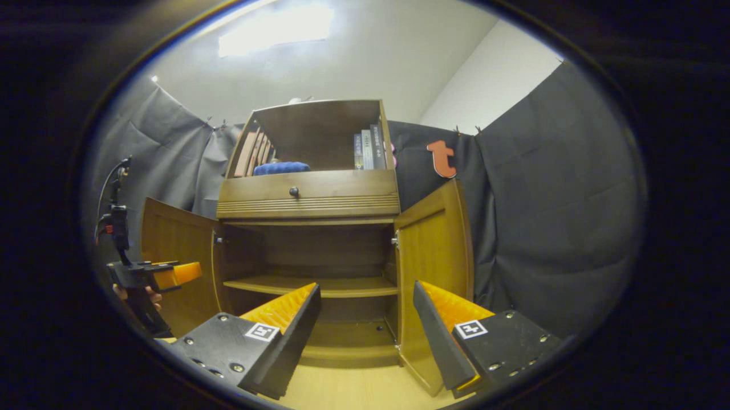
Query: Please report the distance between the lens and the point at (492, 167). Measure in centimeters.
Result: 95.8 cm.
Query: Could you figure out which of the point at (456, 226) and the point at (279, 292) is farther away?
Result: The point at (279, 292).
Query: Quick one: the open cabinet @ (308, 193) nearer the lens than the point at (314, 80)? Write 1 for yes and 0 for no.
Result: 1
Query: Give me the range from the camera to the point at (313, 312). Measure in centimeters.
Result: 11.8 cm.
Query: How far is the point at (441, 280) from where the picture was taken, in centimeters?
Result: 23.8 cm.
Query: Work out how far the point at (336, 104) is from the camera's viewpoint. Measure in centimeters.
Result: 62.7 cm.
